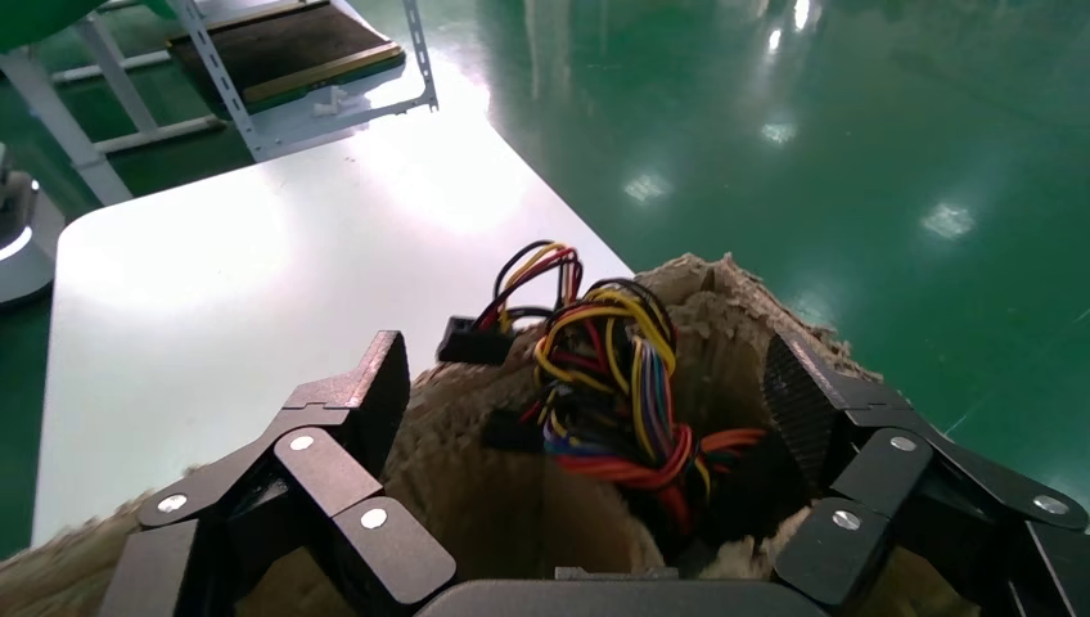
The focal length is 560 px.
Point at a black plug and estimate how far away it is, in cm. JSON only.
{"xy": [471, 346], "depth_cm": 18.3}
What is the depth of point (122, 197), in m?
1.286
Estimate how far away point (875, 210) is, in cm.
177.5
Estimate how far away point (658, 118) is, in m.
2.211
